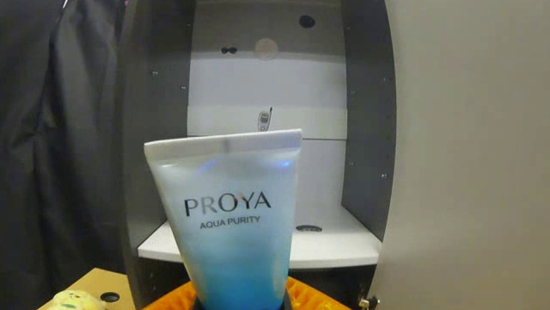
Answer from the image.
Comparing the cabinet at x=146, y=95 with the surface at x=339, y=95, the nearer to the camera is the cabinet at x=146, y=95.
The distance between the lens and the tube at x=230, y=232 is 3.5 inches.
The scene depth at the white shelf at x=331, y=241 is 15.6 inches.
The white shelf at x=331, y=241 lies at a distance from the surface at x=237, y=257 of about 13.2 inches.
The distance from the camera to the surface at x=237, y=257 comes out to 3.6 inches.
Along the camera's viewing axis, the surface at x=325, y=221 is 19.3 inches out.
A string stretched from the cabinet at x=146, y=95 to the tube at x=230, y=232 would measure 13.6 inches.
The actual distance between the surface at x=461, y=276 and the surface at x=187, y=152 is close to 9.8 inches.
